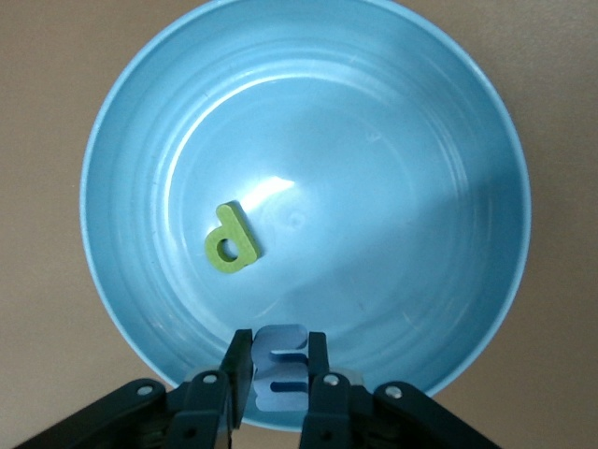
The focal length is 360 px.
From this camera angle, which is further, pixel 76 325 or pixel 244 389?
pixel 76 325

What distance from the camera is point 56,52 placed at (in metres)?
0.186

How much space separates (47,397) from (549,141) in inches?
12.41

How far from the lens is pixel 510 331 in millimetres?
182

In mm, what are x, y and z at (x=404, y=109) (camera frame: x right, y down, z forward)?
(46, -53, 163)

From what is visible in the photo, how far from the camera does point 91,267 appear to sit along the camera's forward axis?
173 mm

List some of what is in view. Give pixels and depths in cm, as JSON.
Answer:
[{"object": "pale blue letter", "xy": [281, 341], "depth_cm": 14.7}]

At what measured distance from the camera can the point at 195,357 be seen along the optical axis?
190 mm

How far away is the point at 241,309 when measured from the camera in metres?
0.190

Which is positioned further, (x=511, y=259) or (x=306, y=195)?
(x=306, y=195)

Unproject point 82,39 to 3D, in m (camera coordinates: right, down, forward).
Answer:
(-0.112, -0.096, 0.183)

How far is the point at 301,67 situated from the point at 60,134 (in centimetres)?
13.5

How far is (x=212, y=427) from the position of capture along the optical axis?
3.45 inches

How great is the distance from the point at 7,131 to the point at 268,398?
198 millimetres

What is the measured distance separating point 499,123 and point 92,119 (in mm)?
196

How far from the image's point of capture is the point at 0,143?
0.651ft

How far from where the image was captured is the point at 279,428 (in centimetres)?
17.6

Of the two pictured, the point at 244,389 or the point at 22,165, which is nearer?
the point at 244,389
